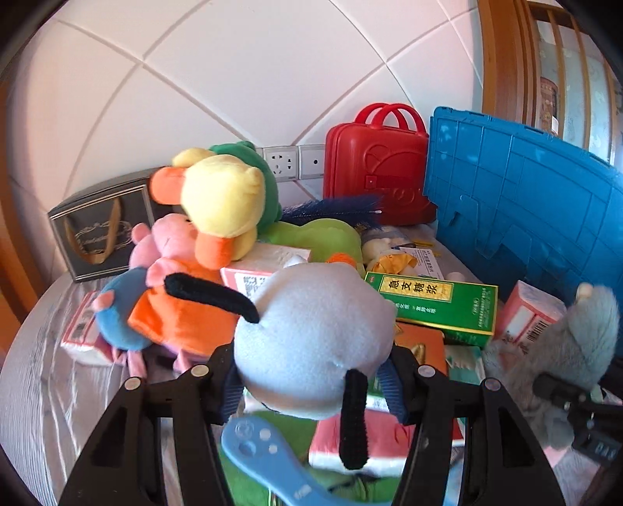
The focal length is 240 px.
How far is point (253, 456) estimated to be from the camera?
0.152m

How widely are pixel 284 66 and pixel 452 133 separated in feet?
1.238

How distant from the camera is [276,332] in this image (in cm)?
7.9

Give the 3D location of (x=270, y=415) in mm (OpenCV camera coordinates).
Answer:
(-38, 143, 192)

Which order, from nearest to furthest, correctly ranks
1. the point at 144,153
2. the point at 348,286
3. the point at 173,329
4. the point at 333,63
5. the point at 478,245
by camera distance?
1. the point at 348,286
2. the point at 173,329
3. the point at 478,245
4. the point at 144,153
5. the point at 333,63

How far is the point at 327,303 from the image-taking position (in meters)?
0.083

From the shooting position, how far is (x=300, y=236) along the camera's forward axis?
315mm

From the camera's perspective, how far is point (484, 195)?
304 mm

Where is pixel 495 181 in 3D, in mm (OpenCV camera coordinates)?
(287, -128, 274)

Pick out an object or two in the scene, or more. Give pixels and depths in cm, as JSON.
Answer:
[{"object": "red case", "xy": [373, 164], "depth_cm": 43.3}, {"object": "grey plush", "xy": [312, 343], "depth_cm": 7.5}]

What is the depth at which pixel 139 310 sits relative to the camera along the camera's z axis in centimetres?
20.0

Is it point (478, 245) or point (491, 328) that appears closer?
point (491, 328)

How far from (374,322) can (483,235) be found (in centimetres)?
36.6

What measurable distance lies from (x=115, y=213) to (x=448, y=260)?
2.126ft

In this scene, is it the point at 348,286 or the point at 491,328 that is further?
the point at 491,328

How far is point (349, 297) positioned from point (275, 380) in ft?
0.130

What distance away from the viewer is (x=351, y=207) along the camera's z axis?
37.9 cm

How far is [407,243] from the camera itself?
0.388m
